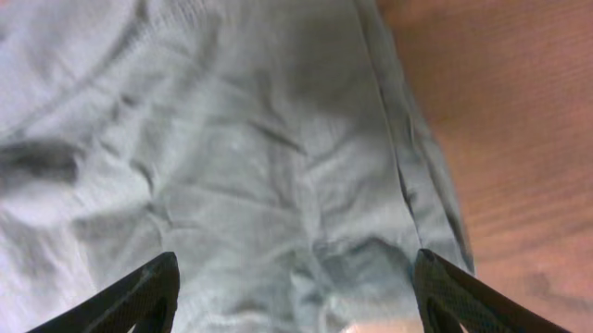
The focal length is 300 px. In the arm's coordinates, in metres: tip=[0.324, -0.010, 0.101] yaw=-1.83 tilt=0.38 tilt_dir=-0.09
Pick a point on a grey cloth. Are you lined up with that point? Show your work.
Grey cloth: at (217, 140)
Where the gripper would land: (304, 207)
Error right in the picture ≈ -0.060 m
Error up in the picture ≈ 0.045 m
Picture right, in the arm's axes = (cos(yaw), sin(yaw)) = (cos(-1.83), sin(-1.83)) = (-0.256, -0.967)
Picture up, in the arm's axes = (-sin(yaw), cos(yaw)) = (0.967, -0.256)
Move = error right × picture right + error up × picture up = -0.060 × (-0.256, -0.967) + 0.045 × (0.967, -0.256) = (0.059, 0.046) m
Goal = tip + move = (0.324, -0.010) + (0.059, 0.046) = (0.383, 0.036) m
Length of the move = √(0.059² + 0.046²) = 0.075 m
Lined up (within 0.02 m)? 0.075 ≥ 0.02, so no
